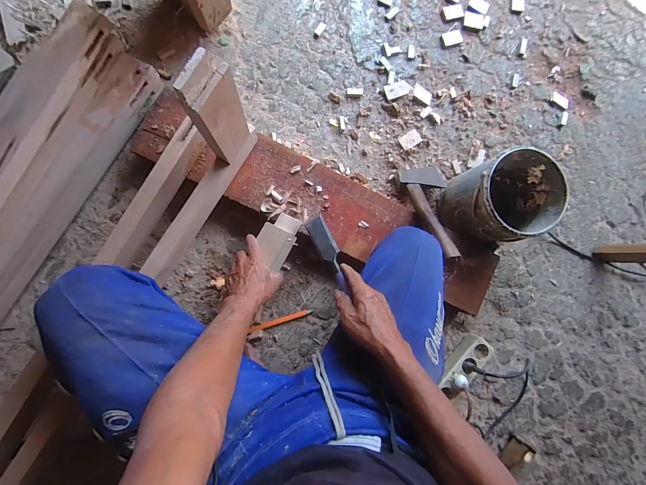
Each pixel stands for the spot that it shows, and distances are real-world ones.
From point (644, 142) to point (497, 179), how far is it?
1.591ft

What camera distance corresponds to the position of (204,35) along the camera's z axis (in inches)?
26.85

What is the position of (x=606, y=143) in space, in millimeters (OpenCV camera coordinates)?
(775, -270, 826)

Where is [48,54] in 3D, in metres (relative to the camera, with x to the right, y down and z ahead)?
(-0.494, -0.339, 0.544)

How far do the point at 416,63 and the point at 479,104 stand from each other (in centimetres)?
19.7

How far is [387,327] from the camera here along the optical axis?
43.0 centimetres

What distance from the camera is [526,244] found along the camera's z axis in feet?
2.580

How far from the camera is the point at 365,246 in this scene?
0.667 m

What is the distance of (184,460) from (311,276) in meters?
0.477

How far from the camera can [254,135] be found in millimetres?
611

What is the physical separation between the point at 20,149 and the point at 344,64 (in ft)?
2.231

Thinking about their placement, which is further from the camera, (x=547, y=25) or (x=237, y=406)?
(x=547, y=25)

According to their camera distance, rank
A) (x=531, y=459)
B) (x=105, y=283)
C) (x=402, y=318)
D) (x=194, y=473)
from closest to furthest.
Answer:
(x=194, y=473), (x=105, y=283), (x=402, y=318), (x=531, y=459)

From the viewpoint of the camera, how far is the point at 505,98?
0.805 metres

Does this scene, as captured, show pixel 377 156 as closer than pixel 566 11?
Yes

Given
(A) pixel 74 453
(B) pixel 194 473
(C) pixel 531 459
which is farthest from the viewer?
(C) pixel 531 459

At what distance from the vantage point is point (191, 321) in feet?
1.529

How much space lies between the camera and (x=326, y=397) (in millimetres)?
409

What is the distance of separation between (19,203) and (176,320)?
1.276ft

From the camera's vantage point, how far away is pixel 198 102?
1.177 feet

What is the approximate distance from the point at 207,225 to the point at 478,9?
890mm

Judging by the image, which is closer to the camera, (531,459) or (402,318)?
(402,318)

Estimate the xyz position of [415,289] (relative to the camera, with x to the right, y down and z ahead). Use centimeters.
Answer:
(15.9, 8.0, 51.7)
